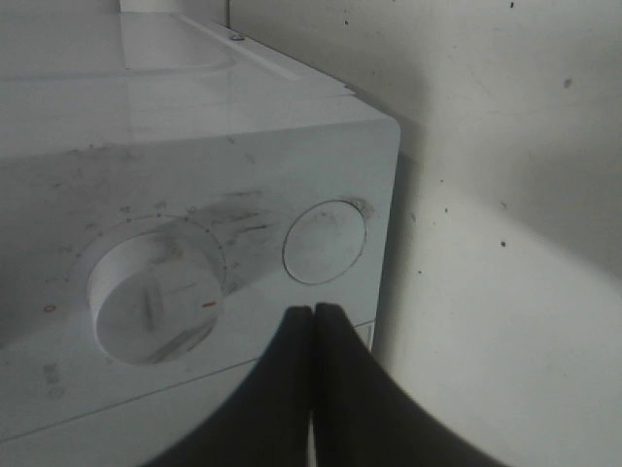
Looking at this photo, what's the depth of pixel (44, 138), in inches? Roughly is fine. 5 inches.
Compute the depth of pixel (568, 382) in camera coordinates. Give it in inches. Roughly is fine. 6 inches.
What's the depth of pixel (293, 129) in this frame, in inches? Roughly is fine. 6 inches.
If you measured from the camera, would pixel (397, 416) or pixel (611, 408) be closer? Pixel (397, 416).
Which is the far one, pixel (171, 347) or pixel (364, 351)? Pixel (171, 347).
